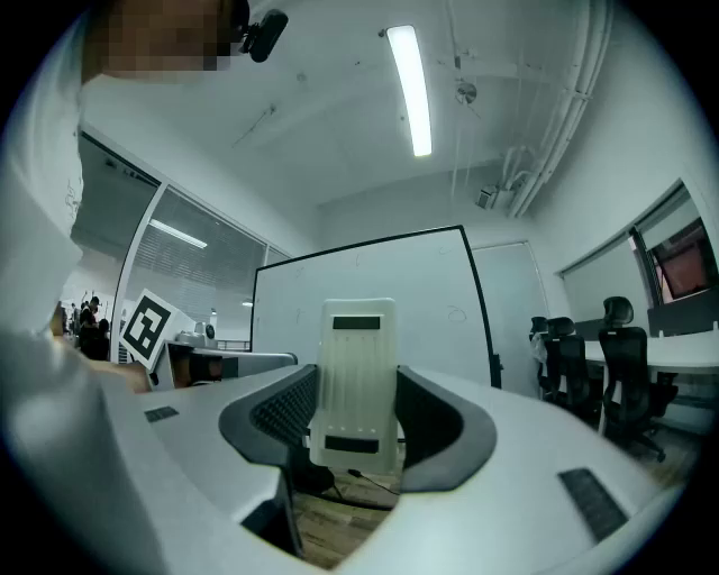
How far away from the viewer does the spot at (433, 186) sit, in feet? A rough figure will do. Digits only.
8

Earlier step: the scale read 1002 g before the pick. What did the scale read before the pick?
The scale read 1002 g.

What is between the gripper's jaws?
A pale, ribbed, rectangular object with a dark strip near each end is between the jaws.

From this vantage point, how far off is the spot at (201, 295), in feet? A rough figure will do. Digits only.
4

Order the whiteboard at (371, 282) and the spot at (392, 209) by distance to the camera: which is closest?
whiteboard at (371, 282)

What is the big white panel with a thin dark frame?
It is a whiteboard.

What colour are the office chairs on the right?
The office chairs are black.

